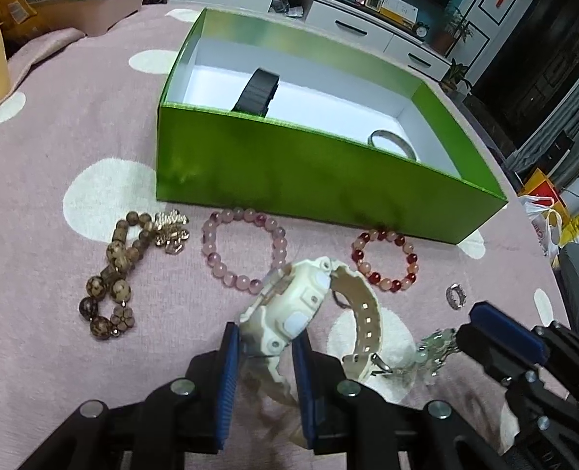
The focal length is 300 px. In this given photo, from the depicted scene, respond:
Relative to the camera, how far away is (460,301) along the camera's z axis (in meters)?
0.228

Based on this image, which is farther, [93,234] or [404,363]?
[404,363]

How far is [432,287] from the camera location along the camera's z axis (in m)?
0.225

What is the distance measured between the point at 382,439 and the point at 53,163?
0.240 m

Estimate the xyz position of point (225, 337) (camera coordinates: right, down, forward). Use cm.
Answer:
(-2.3, 3.7, 10.3)

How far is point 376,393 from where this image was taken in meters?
0.073

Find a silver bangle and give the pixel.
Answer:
(394, 139)

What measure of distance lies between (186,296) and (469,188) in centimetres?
20.5

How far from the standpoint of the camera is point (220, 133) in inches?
5.57

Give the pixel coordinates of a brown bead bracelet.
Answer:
(112, 276)

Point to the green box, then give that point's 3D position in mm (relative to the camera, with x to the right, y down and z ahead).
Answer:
(303,178), at (9, -33, 176)

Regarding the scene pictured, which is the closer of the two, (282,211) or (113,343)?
(113,343)

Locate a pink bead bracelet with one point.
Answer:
(245, 249)

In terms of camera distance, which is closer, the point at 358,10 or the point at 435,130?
the point at 435,130

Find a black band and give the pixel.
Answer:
(257, 92)

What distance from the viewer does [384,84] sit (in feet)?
1.076

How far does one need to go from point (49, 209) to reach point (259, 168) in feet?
0.446

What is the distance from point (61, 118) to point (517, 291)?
50.2cm

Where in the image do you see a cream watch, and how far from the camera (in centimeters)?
[294,308], 9.9 centimeters

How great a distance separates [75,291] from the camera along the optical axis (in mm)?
128

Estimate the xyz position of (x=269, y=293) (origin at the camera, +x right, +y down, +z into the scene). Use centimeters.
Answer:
(-0.7, 2.1, 10.6)

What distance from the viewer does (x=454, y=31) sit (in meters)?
1.749

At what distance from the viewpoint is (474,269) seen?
262mm
